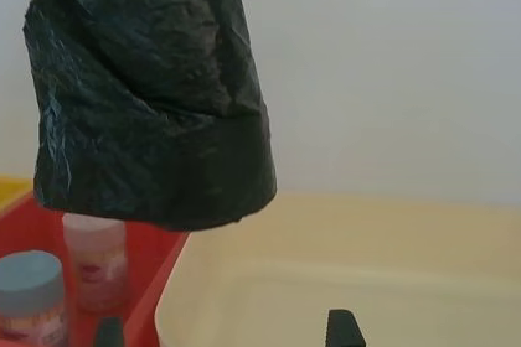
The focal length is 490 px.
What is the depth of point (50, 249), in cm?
49.9
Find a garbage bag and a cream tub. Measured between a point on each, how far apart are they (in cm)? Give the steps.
Garbage bag: at (154, 83), depth ~ 11.6 cm
Cream tub: at (401, 331), depth ~ 39.9 cm
Offset in the image plane ~ 21.4 cm
Depth offset = 39.9 - 11.6 = 28.3 cm
Distance = sqrt(offset in the image plane**2 + depth offset**2) = sqrt(21.4**2 + 28.3**2) = 35.5 cm
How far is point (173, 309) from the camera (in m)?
0.327
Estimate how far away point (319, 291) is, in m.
0.450
